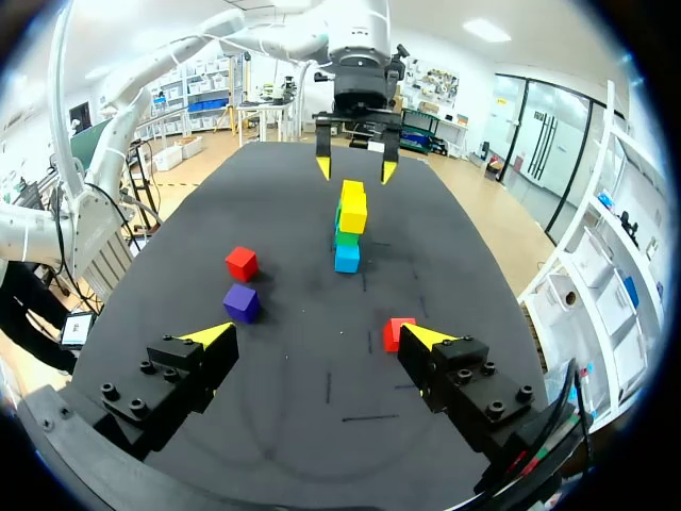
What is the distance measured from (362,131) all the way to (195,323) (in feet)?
12.535

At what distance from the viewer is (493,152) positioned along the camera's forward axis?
11.706 ft

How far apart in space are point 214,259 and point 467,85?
5324 mm

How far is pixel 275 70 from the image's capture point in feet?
10.200

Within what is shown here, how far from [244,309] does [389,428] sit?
198mm

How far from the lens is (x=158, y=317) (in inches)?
8.72

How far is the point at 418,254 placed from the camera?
0.360 m

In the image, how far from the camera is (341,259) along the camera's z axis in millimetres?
301

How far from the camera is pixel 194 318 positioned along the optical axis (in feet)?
0.765

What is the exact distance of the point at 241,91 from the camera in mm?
3319

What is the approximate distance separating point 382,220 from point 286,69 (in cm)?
420.4

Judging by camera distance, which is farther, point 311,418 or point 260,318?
point 260,318

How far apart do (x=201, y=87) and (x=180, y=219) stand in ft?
15.050

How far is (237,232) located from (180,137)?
14.998 ft

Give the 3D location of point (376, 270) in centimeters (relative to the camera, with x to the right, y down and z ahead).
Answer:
(7.4, 3.4, 32.6)

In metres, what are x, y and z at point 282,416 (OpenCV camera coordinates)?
(-0.042, 0.162, 0.168)

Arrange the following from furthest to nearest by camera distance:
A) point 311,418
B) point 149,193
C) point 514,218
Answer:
1. point 514,218
2. point 149,193
3. point 311,418

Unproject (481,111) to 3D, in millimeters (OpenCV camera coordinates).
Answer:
(3369, -2965, 3326)

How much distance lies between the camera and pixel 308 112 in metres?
3.730

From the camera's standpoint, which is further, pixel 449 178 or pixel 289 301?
pixel 449 178

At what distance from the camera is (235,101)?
338.7 centimetres

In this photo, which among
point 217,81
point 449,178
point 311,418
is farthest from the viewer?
point 217,81

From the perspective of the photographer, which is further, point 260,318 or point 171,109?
point 171,109
